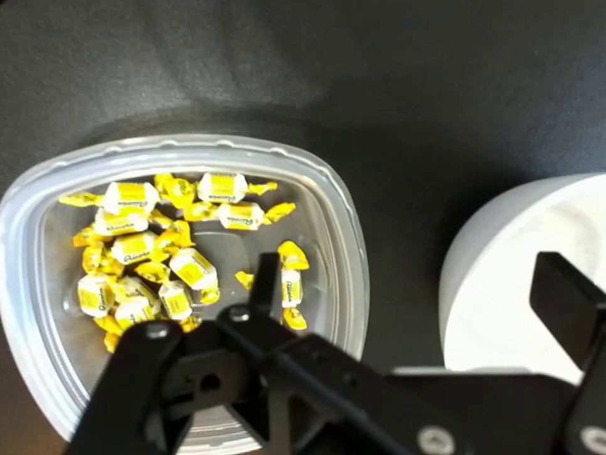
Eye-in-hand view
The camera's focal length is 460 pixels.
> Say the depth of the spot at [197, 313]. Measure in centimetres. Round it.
29 centimetres
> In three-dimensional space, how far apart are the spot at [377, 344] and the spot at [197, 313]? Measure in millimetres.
120 millimetres
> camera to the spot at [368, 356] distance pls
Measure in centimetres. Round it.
31 centimetres
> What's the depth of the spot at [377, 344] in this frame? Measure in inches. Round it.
12 inches
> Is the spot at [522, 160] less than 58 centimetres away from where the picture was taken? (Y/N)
Y
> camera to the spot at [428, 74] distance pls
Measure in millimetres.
254 millimetres
